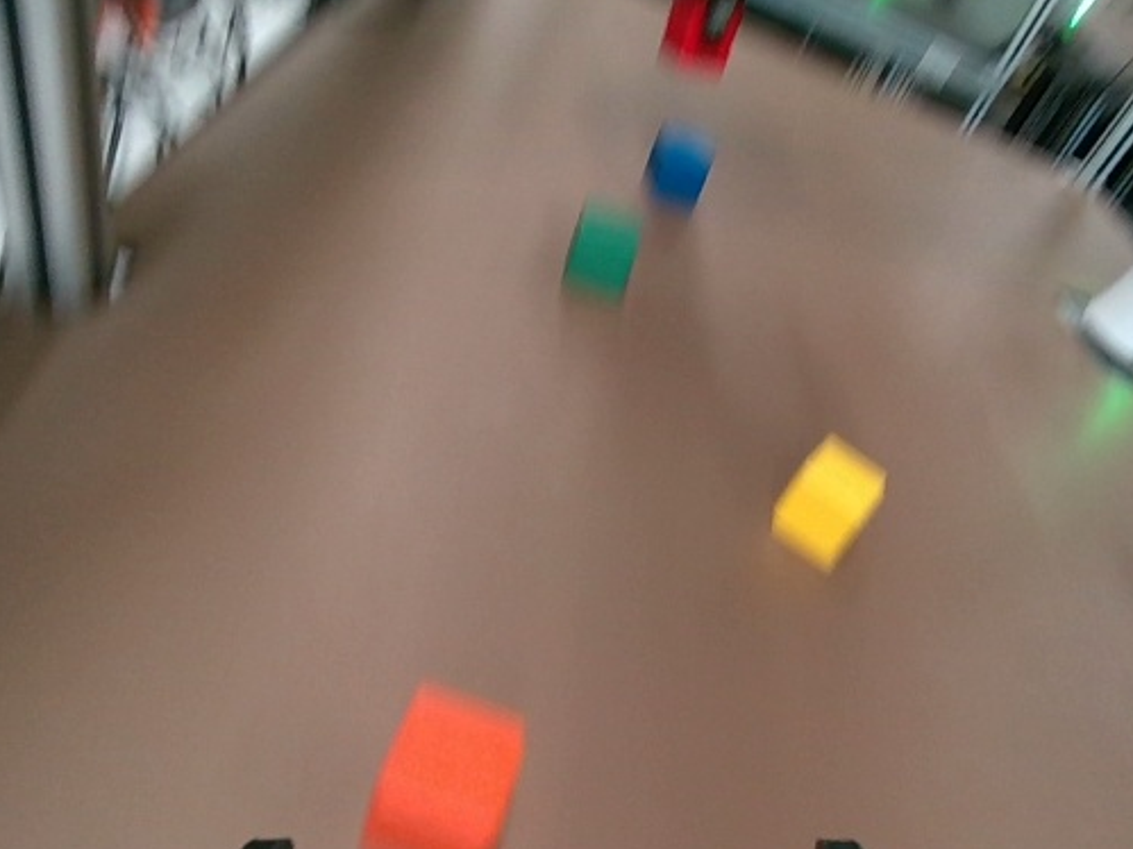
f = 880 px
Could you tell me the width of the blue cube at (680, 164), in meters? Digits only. 0.062
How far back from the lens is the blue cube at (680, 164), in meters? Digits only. 0.882
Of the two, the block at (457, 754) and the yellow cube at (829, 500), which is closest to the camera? block
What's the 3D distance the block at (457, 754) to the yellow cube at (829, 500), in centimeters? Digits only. 31.5
